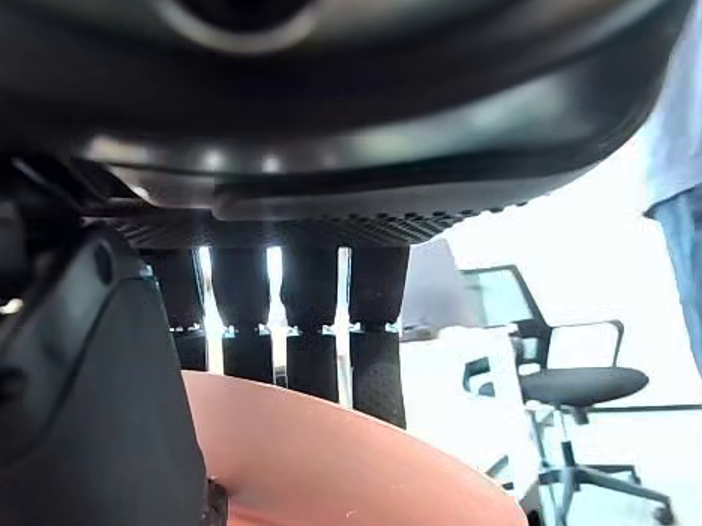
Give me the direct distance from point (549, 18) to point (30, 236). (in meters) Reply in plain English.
From point (549, 18) to point (30, 236) it is 0.062 meters.
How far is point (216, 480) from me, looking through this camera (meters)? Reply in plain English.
From where the picture was taken, point (216, 480) is about 0.099 meters away.
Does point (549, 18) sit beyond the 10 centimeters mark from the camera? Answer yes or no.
no
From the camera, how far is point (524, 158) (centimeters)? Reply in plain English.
The camera is separated from point (524, 158) by 6.7 centimeters.
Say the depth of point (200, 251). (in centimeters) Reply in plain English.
Point (200, 251) is at a depth of 11.7 centimeters.
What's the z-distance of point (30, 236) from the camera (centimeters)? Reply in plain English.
From where the picture was taken, point (30, 236) is about 4.9 centimeters away.
